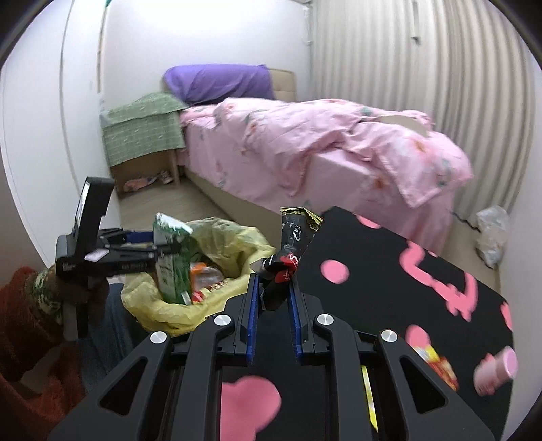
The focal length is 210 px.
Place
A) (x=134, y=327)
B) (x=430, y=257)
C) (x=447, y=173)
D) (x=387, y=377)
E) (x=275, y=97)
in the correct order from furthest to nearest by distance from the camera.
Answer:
(x=275, y=97), (x=447, y=173), (x=430, y=257), (x=134, y=327), (x=387, y=377)

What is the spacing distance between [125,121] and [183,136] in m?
0.50

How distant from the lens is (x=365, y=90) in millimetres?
1830

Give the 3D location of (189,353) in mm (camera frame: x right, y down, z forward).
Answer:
(-28, 43, 58)

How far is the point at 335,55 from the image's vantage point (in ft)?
6.06

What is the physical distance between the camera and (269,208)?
0.86 metres

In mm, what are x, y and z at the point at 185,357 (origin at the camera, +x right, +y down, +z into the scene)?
(-32, 48, 63)

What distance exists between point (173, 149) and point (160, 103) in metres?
0.43

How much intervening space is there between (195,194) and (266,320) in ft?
4.91

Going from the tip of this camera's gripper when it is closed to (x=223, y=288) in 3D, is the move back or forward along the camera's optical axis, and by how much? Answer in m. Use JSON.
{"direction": "forward", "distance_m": 0.124}

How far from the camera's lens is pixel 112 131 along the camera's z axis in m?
1.09

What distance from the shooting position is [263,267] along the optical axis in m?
0.11

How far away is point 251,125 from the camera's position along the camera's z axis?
62.4cm

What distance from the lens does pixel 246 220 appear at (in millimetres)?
1084

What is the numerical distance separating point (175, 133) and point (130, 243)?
1423mm

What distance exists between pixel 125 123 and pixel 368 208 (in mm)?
1632

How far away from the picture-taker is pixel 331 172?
55.7 cm

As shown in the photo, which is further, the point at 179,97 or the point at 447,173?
the point at 179,97

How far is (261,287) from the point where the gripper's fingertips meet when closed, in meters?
0.02

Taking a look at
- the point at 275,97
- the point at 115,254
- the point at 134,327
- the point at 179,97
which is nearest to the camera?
the point at 115,254

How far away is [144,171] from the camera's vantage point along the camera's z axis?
1.67 m

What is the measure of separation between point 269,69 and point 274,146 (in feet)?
6.65

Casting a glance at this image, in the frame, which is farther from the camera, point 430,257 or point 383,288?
point 430,257

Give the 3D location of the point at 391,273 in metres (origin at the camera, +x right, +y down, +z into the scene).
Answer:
(0.196, 0.075, 0.297)

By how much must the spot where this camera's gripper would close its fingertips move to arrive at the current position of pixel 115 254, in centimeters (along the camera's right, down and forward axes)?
(-16.7, -0.8, 4.8)

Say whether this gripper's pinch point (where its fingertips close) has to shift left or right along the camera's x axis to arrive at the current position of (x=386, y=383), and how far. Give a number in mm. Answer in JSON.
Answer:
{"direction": "right", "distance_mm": 36}

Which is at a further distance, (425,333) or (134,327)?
(134,327)
